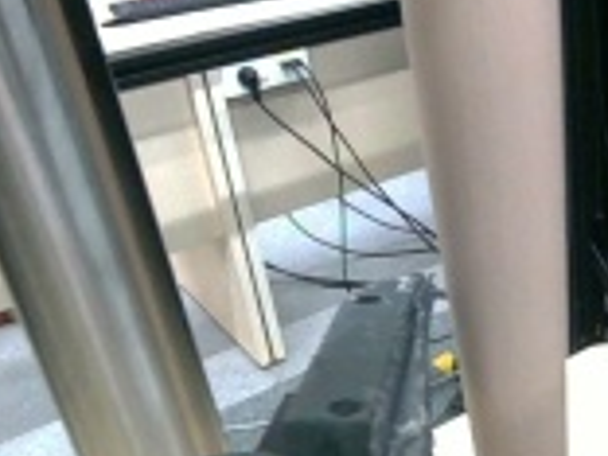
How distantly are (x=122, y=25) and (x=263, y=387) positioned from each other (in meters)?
0.783

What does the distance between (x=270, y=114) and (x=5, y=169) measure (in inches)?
65.87

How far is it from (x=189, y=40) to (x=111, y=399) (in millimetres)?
1071

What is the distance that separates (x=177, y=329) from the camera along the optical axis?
0.125m

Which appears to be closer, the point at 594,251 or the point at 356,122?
the point at 594,251

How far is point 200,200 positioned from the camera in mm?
1813

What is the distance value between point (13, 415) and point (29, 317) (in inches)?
82.59

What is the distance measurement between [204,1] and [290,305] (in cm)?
78.0

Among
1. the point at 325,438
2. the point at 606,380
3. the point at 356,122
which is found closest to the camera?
the point at 325,438

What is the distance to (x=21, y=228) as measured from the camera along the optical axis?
11.2cm

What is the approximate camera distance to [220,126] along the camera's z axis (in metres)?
1.741

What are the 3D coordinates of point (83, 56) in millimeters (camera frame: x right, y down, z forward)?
(-25, -20, 109)

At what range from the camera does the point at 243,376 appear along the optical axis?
195.3cm

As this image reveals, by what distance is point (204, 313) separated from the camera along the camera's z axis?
2.288m

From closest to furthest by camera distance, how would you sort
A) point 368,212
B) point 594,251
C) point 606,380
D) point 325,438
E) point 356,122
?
point 325,438 < point 606,380 < point 594,251 < point 356,122 < point 368,212

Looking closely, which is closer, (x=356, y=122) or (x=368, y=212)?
(x=356, y=122)

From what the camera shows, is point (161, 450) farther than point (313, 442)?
Yes

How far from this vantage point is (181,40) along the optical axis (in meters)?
1.153

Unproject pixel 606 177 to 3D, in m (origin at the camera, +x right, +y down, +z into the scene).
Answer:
(0.532, -0.094, 1.443)

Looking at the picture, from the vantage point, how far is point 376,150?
74.41 inches

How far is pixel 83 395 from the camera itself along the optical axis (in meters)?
0.123

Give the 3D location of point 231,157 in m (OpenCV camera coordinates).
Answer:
(-0.133, -0.138, 1.780)

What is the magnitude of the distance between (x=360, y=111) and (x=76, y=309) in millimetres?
1752
